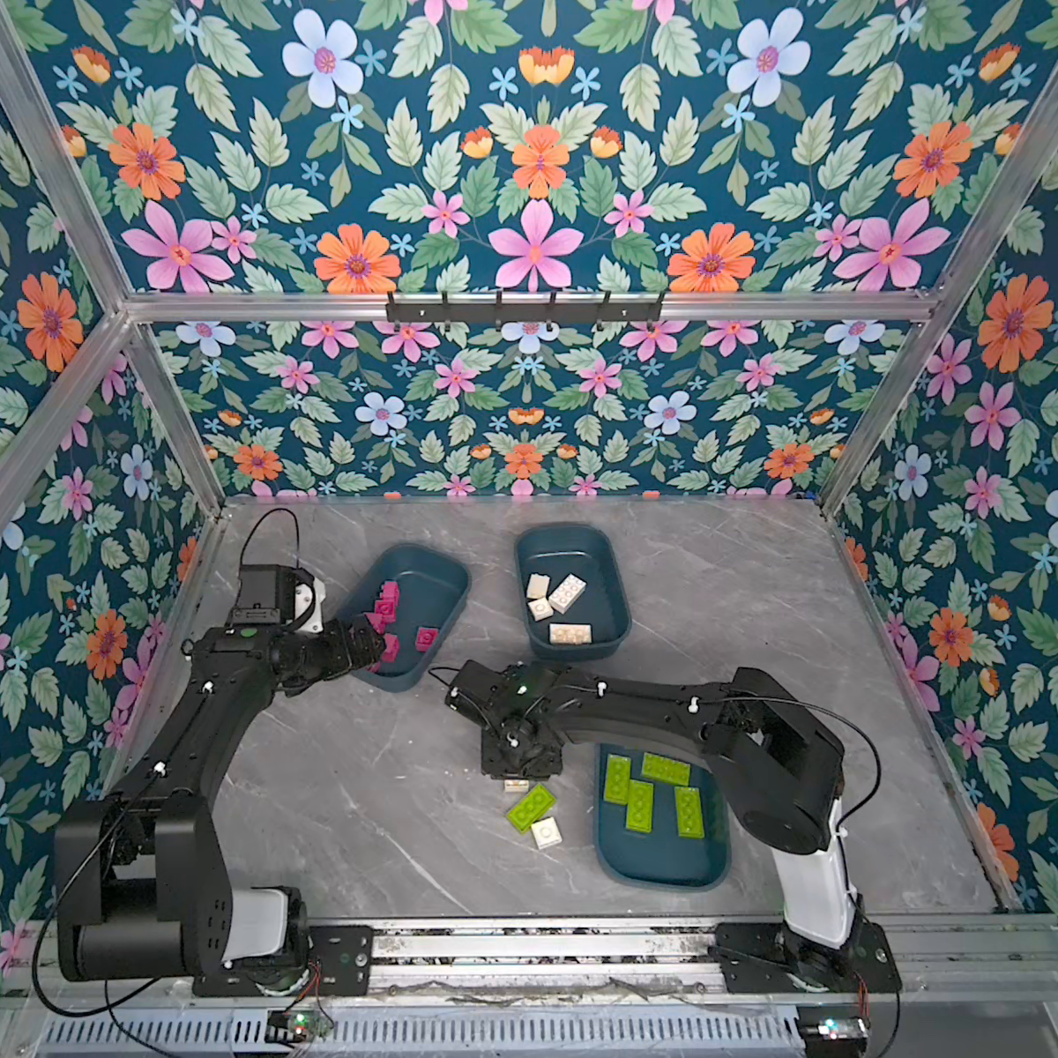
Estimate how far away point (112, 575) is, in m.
0.97
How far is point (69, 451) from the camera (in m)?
0.87
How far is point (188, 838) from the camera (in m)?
0.42
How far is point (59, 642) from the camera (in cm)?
85.5
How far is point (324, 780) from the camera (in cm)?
89.3
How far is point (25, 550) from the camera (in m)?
0.79
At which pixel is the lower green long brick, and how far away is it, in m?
(539, 800), 0.870 m
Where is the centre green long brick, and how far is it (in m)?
(619, 778), 0.884 m
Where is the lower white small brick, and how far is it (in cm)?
(546, 833), 83.7 cm
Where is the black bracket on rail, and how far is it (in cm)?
(499, 314), 93.3 cm
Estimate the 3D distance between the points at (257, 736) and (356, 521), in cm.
42.4
